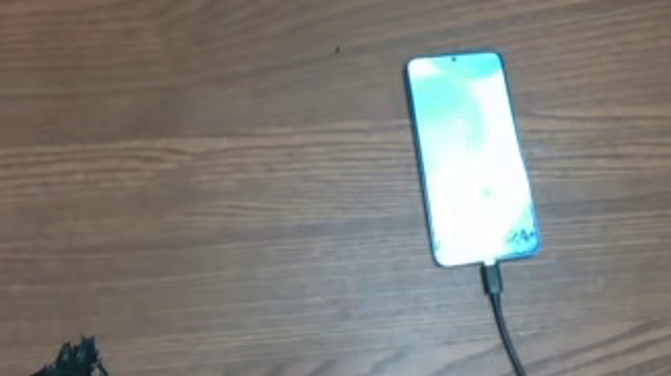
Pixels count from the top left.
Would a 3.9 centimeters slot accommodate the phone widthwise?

no

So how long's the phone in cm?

15.7

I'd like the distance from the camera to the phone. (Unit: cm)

48.7

